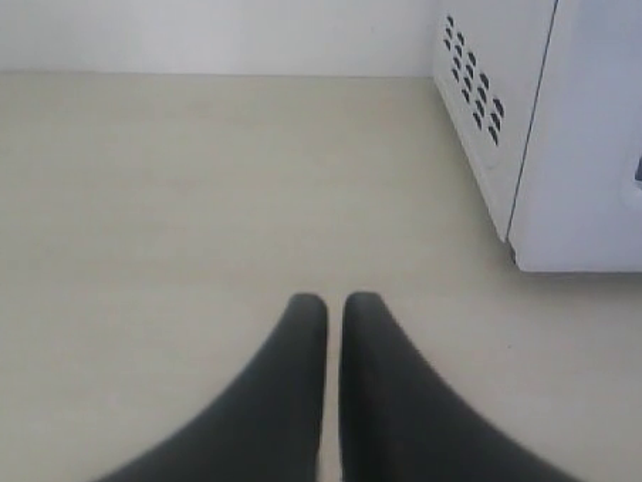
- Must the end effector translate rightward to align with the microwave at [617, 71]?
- Yes
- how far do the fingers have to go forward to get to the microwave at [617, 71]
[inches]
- 9.1 in from the fingertips.
